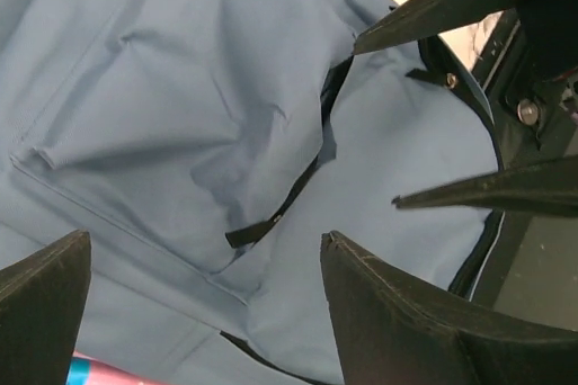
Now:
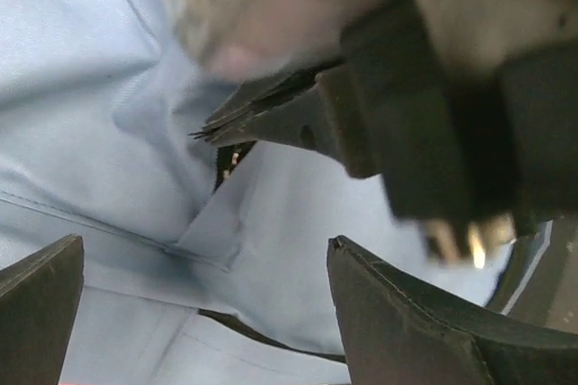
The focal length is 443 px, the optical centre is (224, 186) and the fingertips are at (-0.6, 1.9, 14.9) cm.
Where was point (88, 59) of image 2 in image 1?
[190, 132]
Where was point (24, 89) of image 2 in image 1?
[145, 146]
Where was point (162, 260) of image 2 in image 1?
[204, 287]
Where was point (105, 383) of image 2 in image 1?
[137, 368]
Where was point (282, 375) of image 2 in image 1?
out of view
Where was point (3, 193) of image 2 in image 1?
[109, 215]
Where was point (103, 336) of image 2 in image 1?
[145, 333]
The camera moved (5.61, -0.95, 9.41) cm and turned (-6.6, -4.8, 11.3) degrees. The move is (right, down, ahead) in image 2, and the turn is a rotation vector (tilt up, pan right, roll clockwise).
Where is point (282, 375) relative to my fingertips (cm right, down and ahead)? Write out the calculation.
Match in image 1: out of view, so can't triangulate
Depth ≈ 23.4 cm
Right of the camera = (x - centre x) · depth / focal length = (282 - 224) · 23.4 / 443 = 3.1 cm
Down from the camera = (y - centre y) · depth / focal length = (375 - 186) · 23.4 / 443 = 10.0 cm
Offset = (right, down, depth) - fingertips = (3.1, 10.0, 23.4) - (-0.6, 1.9, 14.9) = (3.7, 8.1, 8.5) cm
Is that point where the fingertips would close? no
